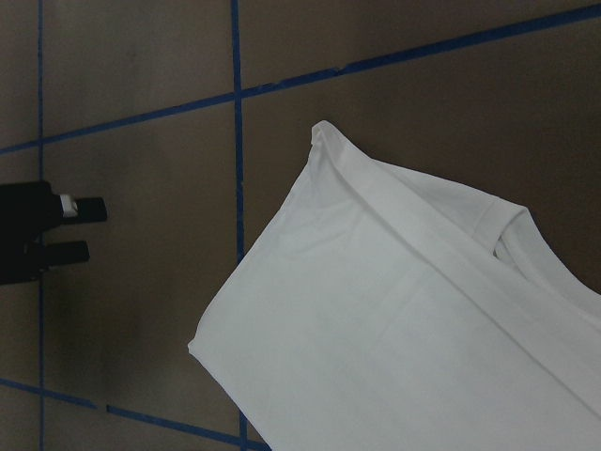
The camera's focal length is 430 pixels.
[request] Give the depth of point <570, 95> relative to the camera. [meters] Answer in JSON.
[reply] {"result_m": 0.344}
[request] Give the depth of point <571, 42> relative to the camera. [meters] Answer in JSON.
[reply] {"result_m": 0.344}
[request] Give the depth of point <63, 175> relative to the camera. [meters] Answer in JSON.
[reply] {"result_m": 0.659}
